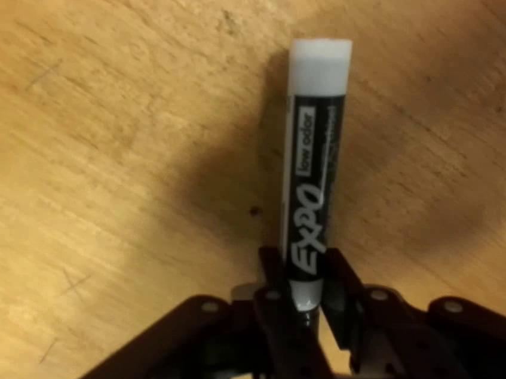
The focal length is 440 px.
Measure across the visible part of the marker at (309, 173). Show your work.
True span ~ 1.6 cm
Edges: (284, 170), (334, 177)
Apparent span = sqrt((334 - 284)**2 + (177 - 170)**2) = 50 px
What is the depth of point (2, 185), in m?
0.170
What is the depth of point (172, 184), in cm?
16.8
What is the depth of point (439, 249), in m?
0.177
